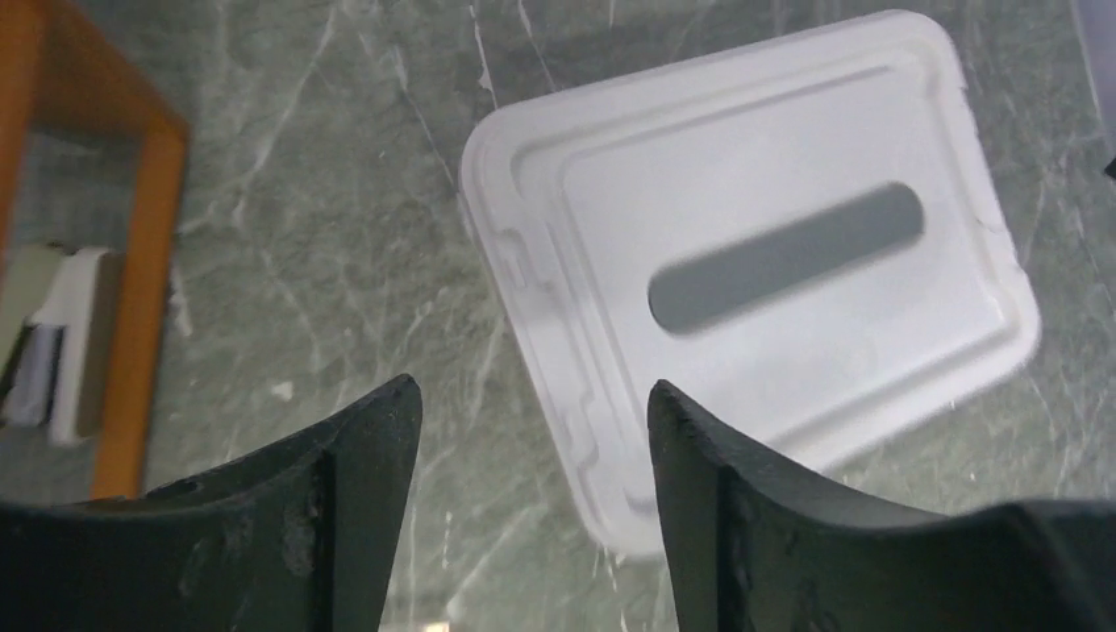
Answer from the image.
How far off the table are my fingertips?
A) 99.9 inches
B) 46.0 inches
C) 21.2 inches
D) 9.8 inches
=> D) 9.8 inches
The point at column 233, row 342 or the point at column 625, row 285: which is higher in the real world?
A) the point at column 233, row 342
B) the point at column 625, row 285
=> B) the point at column 625, row 285
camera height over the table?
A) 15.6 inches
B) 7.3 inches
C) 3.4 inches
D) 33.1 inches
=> A) 15.6 inches
